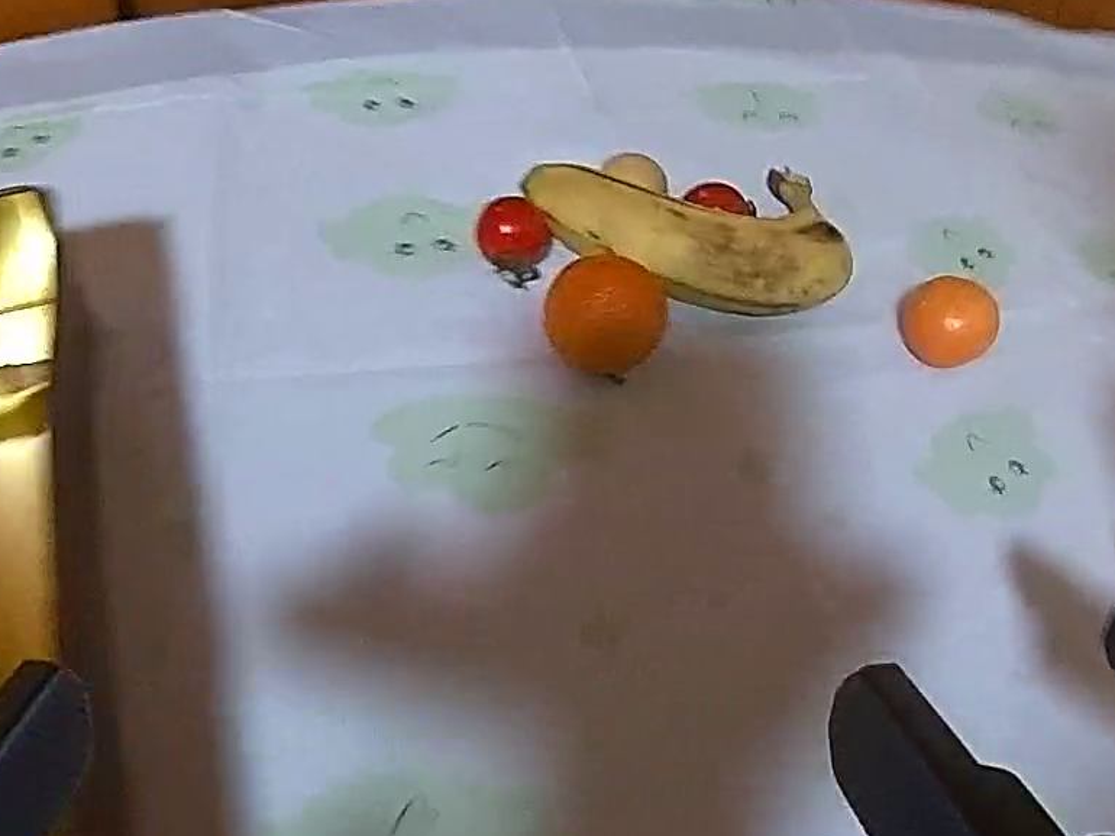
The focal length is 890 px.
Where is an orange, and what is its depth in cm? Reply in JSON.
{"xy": [606, 306], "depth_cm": 27.1}
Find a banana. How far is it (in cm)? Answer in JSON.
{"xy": [718, 261], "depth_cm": 29.5}
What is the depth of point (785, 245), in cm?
29.7
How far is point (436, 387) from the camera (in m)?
0.29
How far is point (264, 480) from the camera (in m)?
0.26
